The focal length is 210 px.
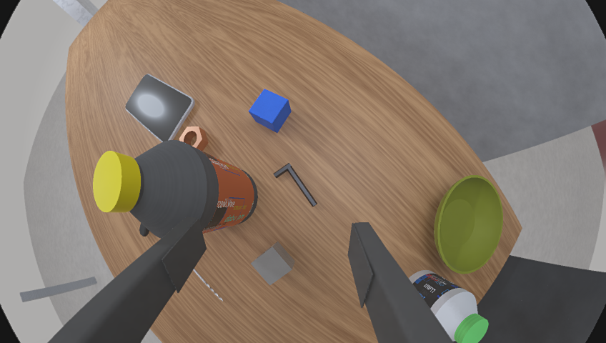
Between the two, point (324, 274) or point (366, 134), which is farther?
point (366, 134)

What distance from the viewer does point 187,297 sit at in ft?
0.699

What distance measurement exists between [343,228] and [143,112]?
0.340 m

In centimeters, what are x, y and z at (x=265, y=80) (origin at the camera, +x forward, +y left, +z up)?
(25.0, 4.9, 12.0)

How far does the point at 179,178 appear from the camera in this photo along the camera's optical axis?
101 mm

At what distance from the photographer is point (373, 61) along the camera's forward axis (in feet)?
0.809

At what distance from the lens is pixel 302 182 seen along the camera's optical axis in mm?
224

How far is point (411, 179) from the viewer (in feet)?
0.724

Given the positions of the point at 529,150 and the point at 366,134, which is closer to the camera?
the point at 366,134

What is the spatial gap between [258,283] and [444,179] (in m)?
0.262

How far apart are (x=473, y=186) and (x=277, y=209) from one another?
0.244 meters

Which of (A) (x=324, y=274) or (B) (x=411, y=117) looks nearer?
(A) (x=324, y=274)

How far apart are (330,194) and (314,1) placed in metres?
0.630

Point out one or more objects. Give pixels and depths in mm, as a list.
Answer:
- hex key [297, 181]: 222 mm
- cube [274, 263]: 187 mm
- bottle [174, 188]: 97 mm
- bowl [468, 224]: 202 mm
- nut [191, 133]: 236 mm

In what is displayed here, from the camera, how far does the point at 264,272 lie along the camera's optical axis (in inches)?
7.34

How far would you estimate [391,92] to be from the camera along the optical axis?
23.8cm

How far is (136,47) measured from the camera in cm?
29.2

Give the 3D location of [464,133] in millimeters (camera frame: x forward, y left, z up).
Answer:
(470, -479, 111)
